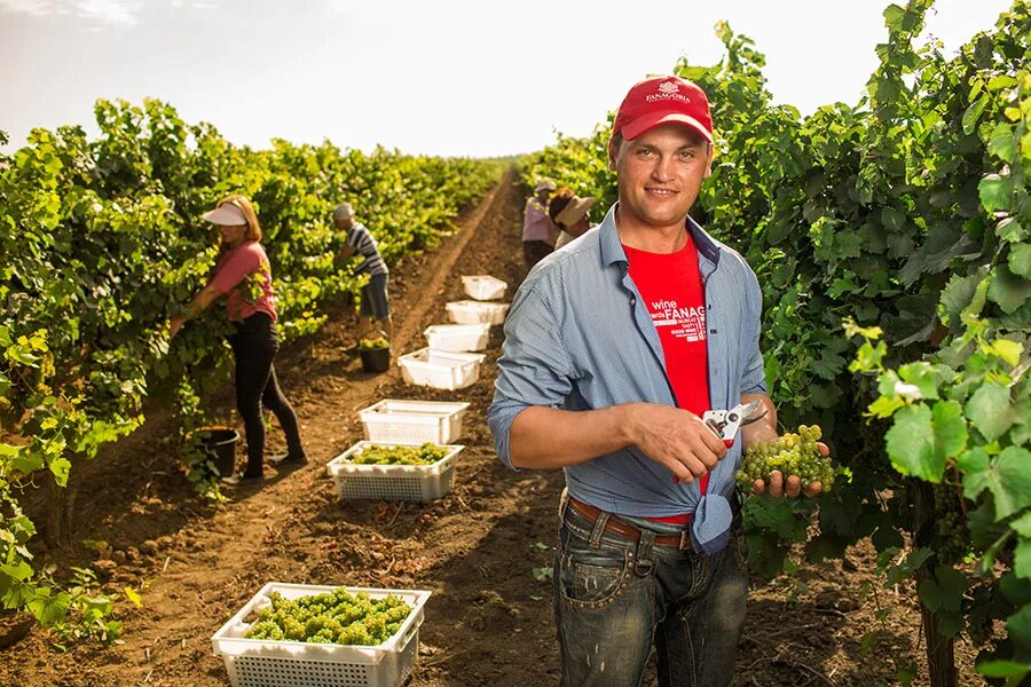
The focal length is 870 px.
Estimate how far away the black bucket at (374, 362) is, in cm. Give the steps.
Opposite edges: (359, 358), (390, 358)
Real span ~ 38.1 cm
Apparent span = 390 - 359 = 31 px
Distance from the camera = focal length * real span / apparent span = 870 * 38.1 / 31 = 1069.3 cm
